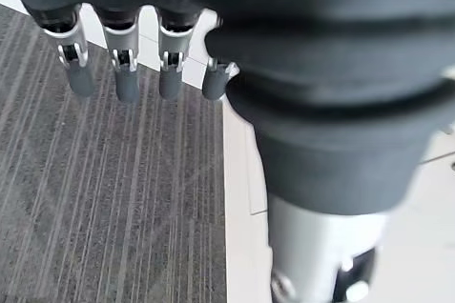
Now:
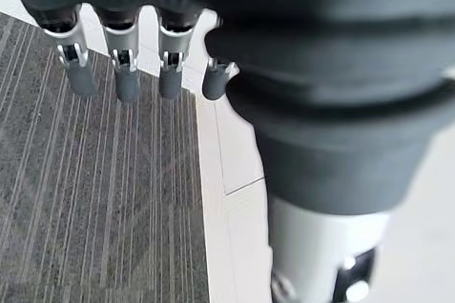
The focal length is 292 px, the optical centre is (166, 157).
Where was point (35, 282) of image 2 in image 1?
[52, 297]
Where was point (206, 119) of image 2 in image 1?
[232, 127]
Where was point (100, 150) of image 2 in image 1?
[122, 160]
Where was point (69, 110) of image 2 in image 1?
[92, 118]
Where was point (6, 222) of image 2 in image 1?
[26, 234]
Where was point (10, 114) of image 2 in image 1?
[34, 123]
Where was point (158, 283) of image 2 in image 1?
out of view
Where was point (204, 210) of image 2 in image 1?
[226, 225]
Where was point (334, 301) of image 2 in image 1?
on the gripper
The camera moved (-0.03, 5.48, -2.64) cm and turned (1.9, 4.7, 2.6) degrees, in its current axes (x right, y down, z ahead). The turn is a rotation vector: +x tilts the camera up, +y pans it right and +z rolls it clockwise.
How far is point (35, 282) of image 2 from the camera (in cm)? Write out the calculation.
In image 1: (52, 297)
Lens distortion: small
Without the rotation = (52, 297) rotated by (-1.9, -4.7, -2.6) degrees = (28, 320)
Disparity in y = 320 − 282 = 38 px
Pixels from centre = 320 − 157 = 163 px
Depth = (focal length × move down − pixels from centre × move ahead) ÷ disparity = (292 × 5.48 − 163 × (-2.64)) ÷ 38 = (1600.16 − (-430.32)) ÷ 38 = 2030.48 ÷ 38 = 53.4 cm
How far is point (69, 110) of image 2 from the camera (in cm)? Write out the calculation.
In image 1: (92, 118)
Lens distortion: small
Without the rotation = (92, 118) rotated by (-1.9, -4.7, -2.6) degrees = (65, 131)
Disparity in y = 131 − 110 = 21 px
Pixels from centre = 131 − 157 = -26 px
Depth = (focal length × move down − pixels from centre × move ahead) ÷ disparity = (292 × 5.48 − (-26) × (-2.64)) ÷ 21 = (1600.16 − 68.64) ÷ 21 = 1531.52 ÷ 21 = 72.9 cm
